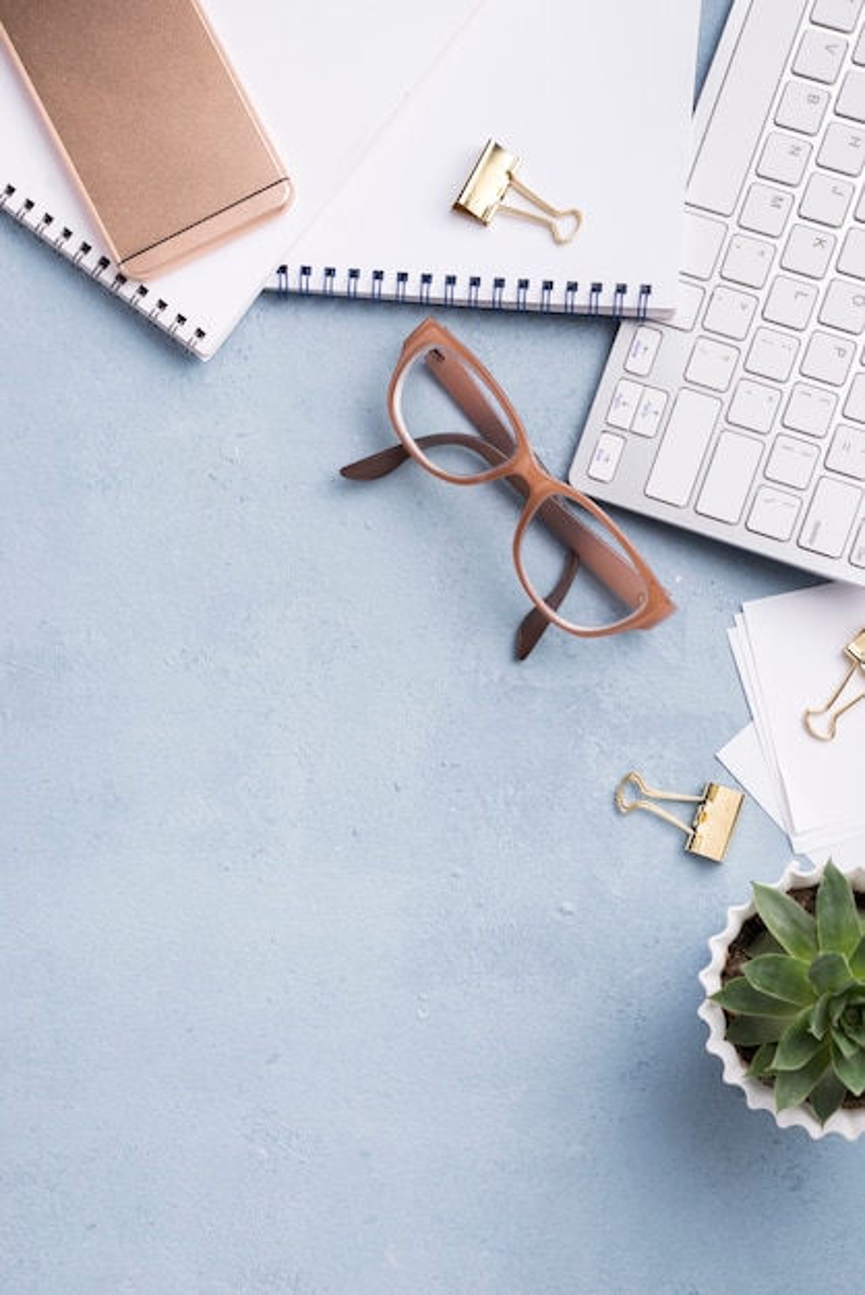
Estimate how far from the lens pixel [551, 1103] is.
832 millimeters.
Depth reading at the keyboard key located at [683, 447]?
815 millimeters.
Report the depth value at the black spiral binding located at [470, 294].
824 millimeters.
From where this photo was taken, how far away is the gold binder clip located at [704, 816]?
826 millimeters.
How much distance separates the camera from the brown eyeglasses?
827 millimeters.
